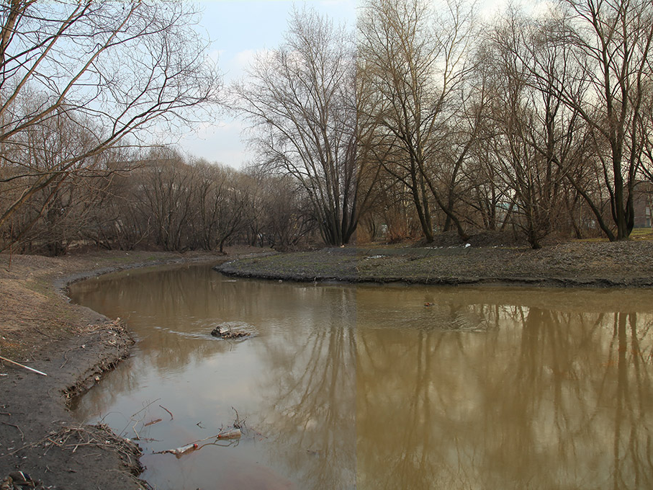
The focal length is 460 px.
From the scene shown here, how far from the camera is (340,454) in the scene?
397cm

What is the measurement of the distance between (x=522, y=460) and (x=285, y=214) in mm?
34457

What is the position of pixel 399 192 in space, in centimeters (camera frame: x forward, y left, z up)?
(2682, -435, 313)

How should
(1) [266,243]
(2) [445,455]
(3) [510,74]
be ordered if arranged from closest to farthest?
(2) [445,455]
(3) [510,74]
(1) [266,243]

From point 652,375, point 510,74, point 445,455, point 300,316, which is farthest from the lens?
point 510,74

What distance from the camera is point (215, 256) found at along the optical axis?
113ft

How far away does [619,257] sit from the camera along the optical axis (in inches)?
487

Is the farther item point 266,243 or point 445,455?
point 266,243

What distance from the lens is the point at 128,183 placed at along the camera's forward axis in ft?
96.7

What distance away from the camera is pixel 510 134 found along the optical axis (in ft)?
45.2

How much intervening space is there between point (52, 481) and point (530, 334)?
6.71 metres

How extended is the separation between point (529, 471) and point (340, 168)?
24.8 meters

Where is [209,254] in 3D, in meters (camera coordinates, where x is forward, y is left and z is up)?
(35.00, 8.87, -0.74)

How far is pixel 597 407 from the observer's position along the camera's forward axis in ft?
14.7

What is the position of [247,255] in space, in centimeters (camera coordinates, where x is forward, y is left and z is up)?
(3352, 578, -76)

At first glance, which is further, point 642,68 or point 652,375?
point 642,68

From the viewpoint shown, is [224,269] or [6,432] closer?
[6,432]

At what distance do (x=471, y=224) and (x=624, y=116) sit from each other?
10240 mm

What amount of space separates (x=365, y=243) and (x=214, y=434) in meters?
24.9

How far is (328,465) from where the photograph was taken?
12.5 ft

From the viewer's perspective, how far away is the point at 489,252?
15.3 meters

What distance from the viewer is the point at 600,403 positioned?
4.57m

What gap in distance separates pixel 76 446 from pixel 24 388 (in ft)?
6.04
